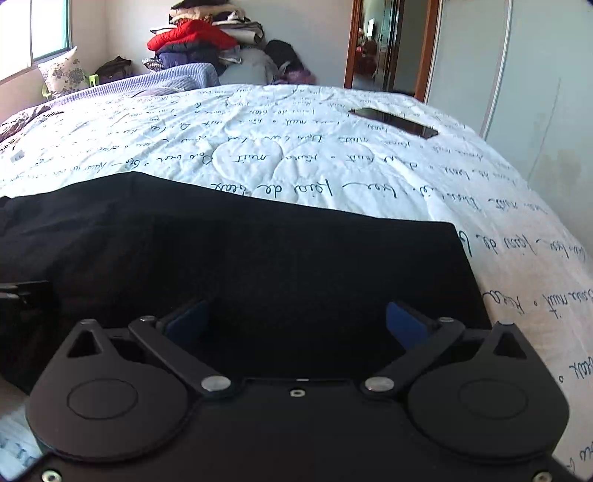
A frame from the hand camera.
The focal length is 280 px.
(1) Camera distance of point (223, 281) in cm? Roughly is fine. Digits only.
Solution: 16
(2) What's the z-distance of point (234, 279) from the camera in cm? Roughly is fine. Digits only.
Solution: 16
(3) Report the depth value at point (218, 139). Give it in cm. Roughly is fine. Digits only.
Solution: 34
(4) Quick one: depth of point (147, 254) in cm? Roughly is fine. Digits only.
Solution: 17
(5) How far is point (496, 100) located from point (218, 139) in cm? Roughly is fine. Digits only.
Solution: 90
